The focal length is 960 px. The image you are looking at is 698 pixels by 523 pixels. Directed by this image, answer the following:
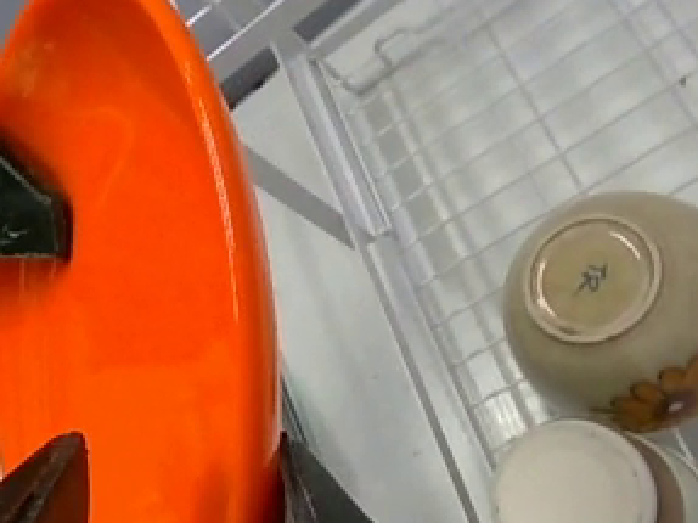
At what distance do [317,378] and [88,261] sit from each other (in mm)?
432

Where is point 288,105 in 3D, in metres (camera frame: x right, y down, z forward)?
(-0.047, -0.115, 0.720)

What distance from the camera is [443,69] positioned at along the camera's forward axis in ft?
2.142

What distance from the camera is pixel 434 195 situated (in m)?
0.626

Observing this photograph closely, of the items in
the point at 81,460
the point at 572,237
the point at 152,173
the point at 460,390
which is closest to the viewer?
the point at 81,460

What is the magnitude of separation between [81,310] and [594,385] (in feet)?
0.944

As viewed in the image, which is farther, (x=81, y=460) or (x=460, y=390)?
(x=460, y=390)

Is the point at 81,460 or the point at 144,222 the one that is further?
the point at 144,222

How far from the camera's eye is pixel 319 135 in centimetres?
59.8

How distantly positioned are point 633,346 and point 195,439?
0.294 metres

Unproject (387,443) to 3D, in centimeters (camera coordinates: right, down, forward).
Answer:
(2.2, 11.1, 58.6)

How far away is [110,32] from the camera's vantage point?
17.4cm

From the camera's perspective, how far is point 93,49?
181mm

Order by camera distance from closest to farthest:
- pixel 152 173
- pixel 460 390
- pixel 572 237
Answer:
1. pixel 152 173
2. pixel 572 237
3. pixel 460 390

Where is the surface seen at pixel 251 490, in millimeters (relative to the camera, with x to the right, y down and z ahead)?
(-13, 30, 125)

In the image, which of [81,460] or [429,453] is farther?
[429,453]

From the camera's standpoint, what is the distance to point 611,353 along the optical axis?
427mm

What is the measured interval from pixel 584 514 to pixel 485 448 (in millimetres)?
160

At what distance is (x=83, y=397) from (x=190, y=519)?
0.052 m

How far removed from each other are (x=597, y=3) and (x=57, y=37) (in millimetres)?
481

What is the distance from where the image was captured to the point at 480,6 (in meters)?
0.655

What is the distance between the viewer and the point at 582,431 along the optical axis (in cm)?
39.5

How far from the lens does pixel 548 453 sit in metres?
0.399
